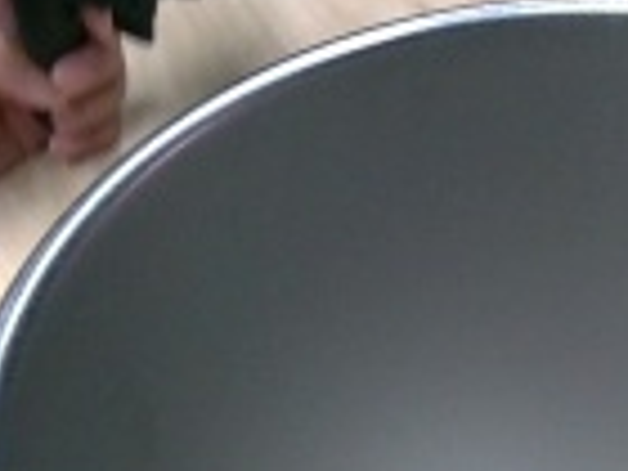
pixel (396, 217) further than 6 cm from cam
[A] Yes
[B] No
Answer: A
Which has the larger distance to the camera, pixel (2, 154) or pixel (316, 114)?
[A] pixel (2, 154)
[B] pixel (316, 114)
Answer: A
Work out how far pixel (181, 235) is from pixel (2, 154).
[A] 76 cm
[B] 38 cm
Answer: B
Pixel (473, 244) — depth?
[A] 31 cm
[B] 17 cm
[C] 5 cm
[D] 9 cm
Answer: D
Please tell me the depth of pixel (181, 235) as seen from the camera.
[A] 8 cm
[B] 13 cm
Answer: A
